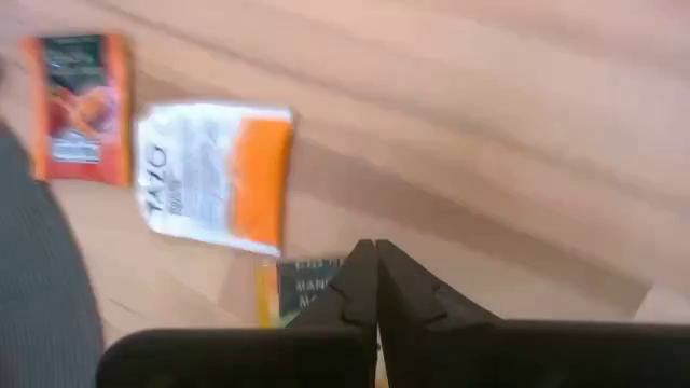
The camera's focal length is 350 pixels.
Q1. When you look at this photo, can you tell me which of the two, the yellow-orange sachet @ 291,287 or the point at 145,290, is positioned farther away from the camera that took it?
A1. the point at 145,290

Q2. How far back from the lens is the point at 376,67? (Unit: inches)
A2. around 5.3 inches

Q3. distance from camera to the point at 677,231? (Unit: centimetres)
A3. around 11.2 centimetres

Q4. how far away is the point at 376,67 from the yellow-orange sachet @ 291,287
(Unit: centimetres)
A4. around 9.9 centimetres

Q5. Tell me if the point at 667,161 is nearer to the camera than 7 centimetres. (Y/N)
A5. N

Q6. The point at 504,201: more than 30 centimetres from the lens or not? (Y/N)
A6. N

